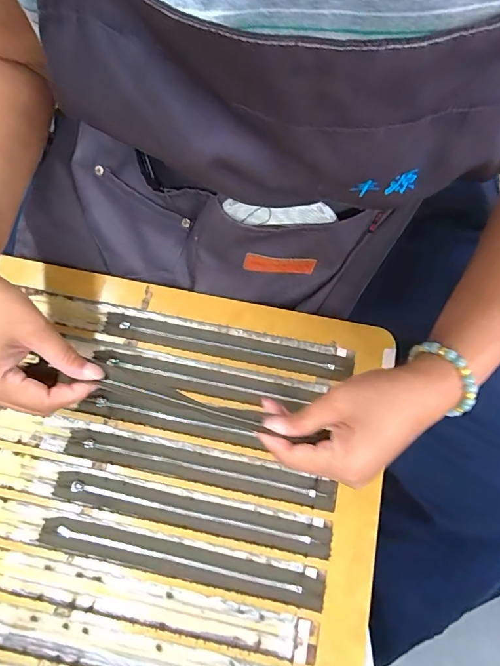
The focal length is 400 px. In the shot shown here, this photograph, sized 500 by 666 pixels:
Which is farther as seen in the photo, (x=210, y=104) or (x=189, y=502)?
(x=189, y=502)

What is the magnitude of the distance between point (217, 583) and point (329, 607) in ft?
0.32

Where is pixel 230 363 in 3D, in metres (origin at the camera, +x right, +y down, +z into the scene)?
(-0.021, 0.032, 0.408)

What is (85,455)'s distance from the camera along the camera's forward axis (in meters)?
0.38

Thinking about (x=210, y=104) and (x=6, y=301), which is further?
(x=6, y=301)

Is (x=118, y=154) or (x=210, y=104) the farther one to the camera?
(x=118, y=154)

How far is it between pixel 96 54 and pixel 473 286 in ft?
0.95

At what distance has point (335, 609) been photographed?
1.121ft

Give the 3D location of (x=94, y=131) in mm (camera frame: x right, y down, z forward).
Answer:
(-146, -188, 376)

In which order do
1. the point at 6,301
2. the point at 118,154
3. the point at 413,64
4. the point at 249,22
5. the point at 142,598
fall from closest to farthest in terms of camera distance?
the point at 413,64
the point at 249,22
the point at 6,301
the point at 142,598
the point at 118,154

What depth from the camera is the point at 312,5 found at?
19.7 cm

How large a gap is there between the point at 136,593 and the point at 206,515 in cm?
8.8

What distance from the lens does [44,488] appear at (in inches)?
14.40

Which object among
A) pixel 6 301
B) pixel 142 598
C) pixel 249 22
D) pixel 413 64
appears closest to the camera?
pixel 413 64

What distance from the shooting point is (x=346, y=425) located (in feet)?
0.92

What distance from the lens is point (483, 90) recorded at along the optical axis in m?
0.20

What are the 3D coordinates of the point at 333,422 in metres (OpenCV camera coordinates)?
(0.059, 0.064, 0.287)

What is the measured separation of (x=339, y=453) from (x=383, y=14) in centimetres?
24.0

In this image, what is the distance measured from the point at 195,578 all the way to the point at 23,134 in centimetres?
41.2

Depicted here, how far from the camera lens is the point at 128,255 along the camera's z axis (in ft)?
1.41

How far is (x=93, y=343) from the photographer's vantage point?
1.330ft

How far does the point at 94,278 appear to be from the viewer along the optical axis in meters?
0.42

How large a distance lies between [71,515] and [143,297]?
0.22 metres
